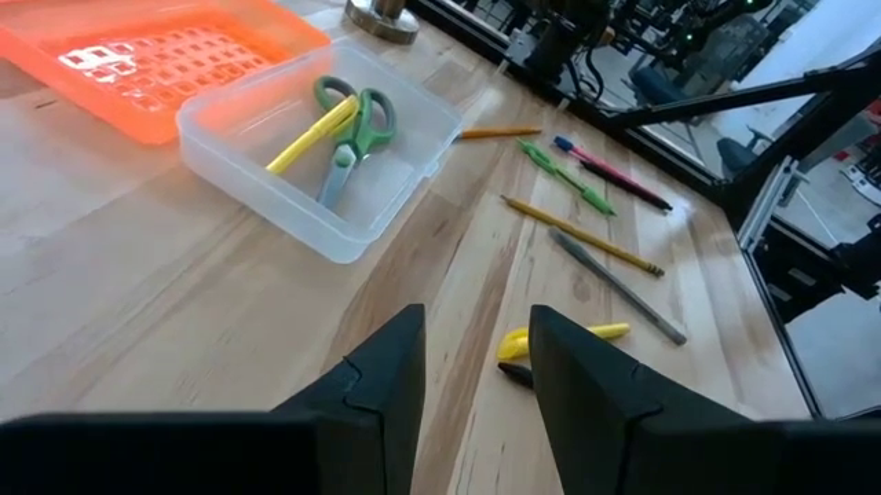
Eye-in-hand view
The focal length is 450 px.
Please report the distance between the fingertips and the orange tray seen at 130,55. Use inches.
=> ~13.5 inches
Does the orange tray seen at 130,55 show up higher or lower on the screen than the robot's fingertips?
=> higher
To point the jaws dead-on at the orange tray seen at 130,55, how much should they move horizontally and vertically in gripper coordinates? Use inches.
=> 9.1 inches to the left, then 3.1 inches up
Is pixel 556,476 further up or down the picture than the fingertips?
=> down
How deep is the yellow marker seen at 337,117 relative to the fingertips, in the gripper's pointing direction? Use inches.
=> ~10.2 inches
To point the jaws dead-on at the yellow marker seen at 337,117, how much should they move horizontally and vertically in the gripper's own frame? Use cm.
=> 9.2 centimetres to the left, then 3.6 centimetres up
